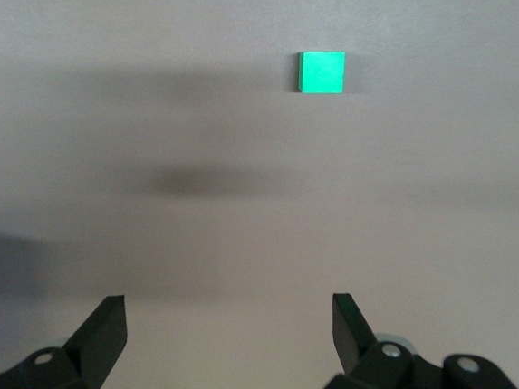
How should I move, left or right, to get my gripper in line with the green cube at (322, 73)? Confirmed: right.
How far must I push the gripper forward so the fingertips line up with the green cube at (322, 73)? About 15.5 cm, forward only.
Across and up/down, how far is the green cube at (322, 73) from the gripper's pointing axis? Move the gripper 7.3 cm right and 12.9 cm up.
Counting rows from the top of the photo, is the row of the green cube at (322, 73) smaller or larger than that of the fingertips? The row number is smaller for the green cube at (322, 73).
